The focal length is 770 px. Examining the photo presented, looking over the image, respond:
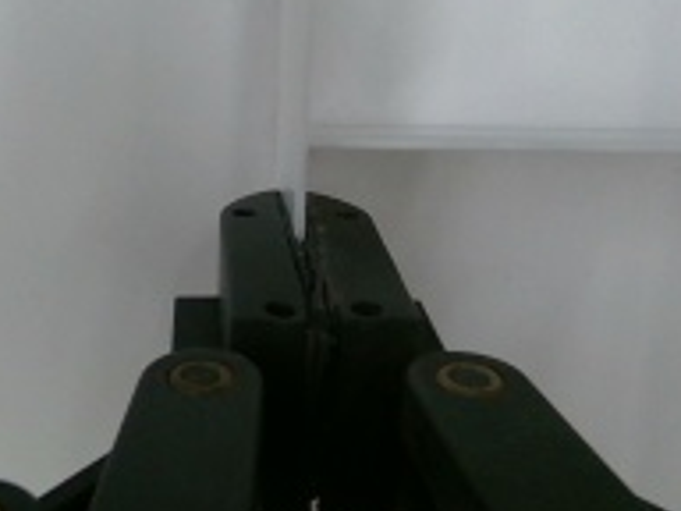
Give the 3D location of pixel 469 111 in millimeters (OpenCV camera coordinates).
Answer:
(29, -34, 186)

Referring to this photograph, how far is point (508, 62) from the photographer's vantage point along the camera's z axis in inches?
7.30

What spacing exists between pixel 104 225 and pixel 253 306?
10.3 centimetres

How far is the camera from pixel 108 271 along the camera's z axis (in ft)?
0.60

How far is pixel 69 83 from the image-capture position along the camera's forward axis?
17.3 cm

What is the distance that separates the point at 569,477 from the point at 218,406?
0.101 feet

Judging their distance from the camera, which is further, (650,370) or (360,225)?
(650,370)

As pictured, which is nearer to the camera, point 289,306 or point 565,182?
point 289,306

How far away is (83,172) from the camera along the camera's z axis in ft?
0.58

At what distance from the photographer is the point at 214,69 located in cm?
17.7

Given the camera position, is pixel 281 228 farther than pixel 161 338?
No

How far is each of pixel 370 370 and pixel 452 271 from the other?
0.348ft

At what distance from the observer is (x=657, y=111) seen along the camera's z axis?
7.59 inches

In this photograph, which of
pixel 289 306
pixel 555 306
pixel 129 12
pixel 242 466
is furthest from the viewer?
pixel 555 306

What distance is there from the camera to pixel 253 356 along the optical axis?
0.09m

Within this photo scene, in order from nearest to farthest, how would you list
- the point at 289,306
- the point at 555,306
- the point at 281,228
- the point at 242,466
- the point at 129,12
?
the point at 242,466, the point at 289,306, the point at 281,228, the point at 129,12, the point at 555,306

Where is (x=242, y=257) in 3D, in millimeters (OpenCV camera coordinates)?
(-14, 0, 107)

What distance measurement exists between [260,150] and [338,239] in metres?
0.07

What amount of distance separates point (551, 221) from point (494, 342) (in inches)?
1.26

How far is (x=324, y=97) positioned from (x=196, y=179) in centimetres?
3.6

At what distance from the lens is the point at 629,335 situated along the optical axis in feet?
0.66

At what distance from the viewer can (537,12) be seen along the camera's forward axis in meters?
0.18

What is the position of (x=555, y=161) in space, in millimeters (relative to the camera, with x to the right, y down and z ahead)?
(49, -22, 190)
